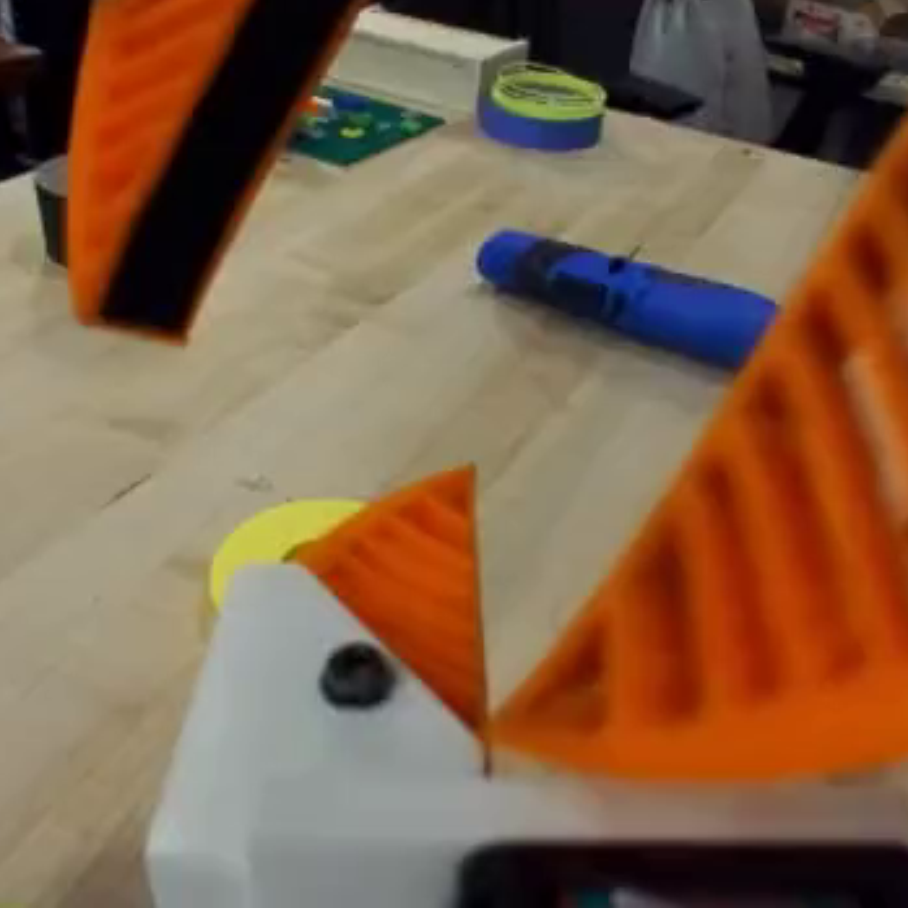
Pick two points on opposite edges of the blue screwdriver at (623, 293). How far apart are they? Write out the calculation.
True size ~ 4.4 cm
Edge pixels: (612, 330), (634, 260)
Size in pixels = sqrt((634 - 612)**2 + (330 - 260)**2) = 73 px
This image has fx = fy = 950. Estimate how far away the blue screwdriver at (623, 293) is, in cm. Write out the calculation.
Distance from the camera = focal length * true size / size in pixels = 950 * 4.4 / 73 = 57.3 cm
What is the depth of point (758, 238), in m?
0.740
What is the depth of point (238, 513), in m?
0.417
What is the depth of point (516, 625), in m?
0.381
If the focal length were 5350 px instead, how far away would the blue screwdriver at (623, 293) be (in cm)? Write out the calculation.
Distance from the camera = focal length * true size / size in pixels = 5350 * 4.4 / 73 = 322.5 cm
